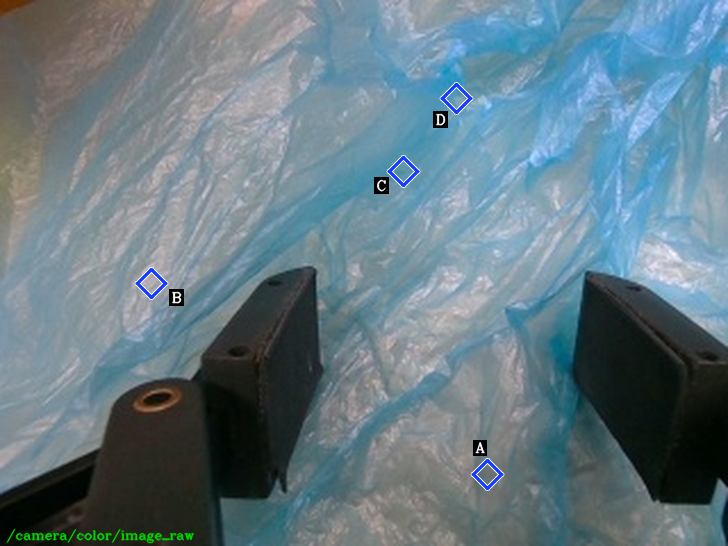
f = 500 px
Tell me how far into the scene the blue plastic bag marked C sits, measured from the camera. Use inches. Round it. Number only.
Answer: 5
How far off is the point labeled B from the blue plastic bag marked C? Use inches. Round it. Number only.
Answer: 3
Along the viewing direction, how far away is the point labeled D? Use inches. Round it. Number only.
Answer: 6
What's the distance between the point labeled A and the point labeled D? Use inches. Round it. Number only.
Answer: 4
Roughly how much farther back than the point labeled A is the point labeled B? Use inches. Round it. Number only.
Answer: 1
